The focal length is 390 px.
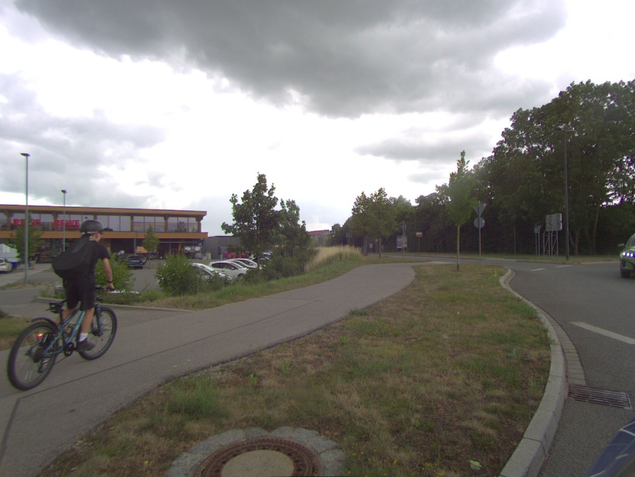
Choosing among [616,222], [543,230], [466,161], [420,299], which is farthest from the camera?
[543,230]

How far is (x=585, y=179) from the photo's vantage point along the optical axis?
42422 mm

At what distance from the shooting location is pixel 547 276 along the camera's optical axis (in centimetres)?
1426

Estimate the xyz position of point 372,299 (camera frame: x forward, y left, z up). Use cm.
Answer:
(901, -126, -134)

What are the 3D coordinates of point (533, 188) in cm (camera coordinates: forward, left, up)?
(3553, -1949, 431)

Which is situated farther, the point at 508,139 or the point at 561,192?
the point at 508,139

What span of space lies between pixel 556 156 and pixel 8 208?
72.4 m

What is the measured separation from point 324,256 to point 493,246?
97.1 feet

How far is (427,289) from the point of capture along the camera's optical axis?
34.1 ft

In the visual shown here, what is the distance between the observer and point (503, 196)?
133ft

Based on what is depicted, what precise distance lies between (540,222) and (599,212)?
17.9 feet

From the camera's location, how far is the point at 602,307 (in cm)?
810

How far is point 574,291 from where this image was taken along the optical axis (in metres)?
10.3

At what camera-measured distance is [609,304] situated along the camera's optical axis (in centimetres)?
847

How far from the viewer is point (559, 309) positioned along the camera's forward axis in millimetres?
8065

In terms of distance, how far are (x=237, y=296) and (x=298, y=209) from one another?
2714cm

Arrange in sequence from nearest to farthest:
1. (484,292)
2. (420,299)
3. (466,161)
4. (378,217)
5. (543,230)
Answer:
(420,299), (484,292), (466,161), (378,217), (543,230)

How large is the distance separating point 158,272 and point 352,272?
843 cm

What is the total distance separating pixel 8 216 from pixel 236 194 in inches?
2190

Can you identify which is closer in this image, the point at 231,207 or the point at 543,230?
the point at 231,207

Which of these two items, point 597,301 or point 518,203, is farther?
point 518,203

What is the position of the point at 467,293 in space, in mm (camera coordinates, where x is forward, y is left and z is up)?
(9568, -3620, -1272)

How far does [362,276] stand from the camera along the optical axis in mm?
14996
